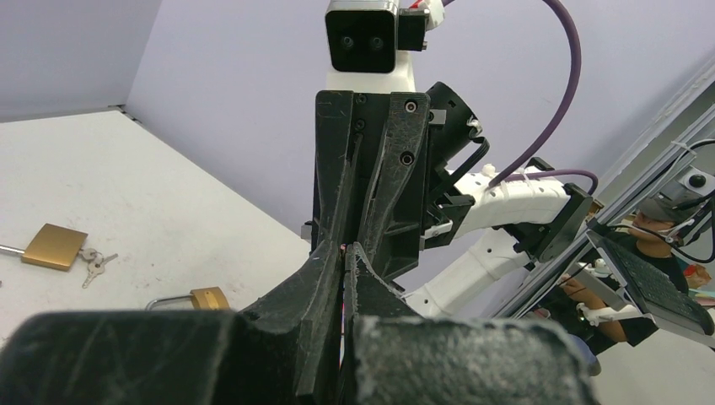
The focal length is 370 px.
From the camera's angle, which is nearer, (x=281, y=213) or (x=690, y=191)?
(x=690, y=191)

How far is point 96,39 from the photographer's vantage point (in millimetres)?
713

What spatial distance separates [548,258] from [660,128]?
499 mm

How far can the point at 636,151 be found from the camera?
30.69 inches

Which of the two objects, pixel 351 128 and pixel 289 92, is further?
pixel 289 92

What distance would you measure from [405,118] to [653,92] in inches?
32.11

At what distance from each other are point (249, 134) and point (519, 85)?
1.984 ft

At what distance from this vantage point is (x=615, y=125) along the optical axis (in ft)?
2.54

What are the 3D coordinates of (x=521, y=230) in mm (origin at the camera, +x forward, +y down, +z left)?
(493, 32, -225)

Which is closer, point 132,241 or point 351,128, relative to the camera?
point 351,128

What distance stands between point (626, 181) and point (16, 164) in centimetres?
113.7

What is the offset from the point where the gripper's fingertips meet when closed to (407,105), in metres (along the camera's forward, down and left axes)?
(0.059, -0.075, -0.035)

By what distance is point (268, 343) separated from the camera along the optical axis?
43mm

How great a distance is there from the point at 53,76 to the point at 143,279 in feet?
1.54

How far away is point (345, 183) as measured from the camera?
193 millimetres

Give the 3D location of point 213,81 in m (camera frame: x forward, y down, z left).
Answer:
(0.832, -0.288, 0.325)

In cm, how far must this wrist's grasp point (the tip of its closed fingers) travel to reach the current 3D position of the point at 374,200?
4.2

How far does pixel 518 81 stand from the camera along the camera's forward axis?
749 mm

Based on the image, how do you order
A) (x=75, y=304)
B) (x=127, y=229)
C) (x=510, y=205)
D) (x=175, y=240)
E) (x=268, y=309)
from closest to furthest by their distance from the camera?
(x=268, y=309), (x=510, y=205), (x=75, y=304), (x=127, y=229), (x=175, y=240)

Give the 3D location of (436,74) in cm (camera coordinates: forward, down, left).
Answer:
(76.8, -27.9, -17.0)

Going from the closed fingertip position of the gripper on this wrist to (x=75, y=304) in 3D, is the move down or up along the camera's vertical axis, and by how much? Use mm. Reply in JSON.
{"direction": "down", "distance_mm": 103}

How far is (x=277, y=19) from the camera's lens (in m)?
0.76

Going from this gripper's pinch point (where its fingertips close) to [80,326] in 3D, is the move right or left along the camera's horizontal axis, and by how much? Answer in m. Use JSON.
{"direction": "left", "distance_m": 0.020}

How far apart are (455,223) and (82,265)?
0.49 metres

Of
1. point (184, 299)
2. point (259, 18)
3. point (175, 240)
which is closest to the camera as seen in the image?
point (184, 299)

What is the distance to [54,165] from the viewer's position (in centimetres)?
59.9

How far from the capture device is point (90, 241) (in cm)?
52.6
